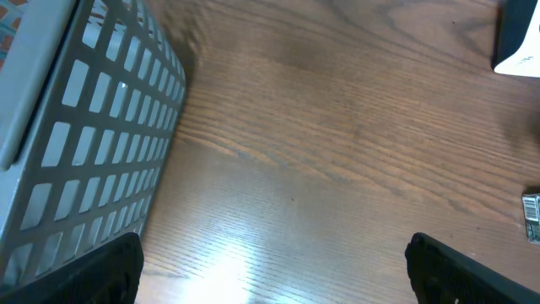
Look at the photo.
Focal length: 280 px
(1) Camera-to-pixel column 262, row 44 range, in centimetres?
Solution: Roughly 39.7 cm.
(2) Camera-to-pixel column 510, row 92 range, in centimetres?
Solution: Roughly 38.4 cm.
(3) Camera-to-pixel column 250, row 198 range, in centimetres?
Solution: Roughly 38.8 cm.
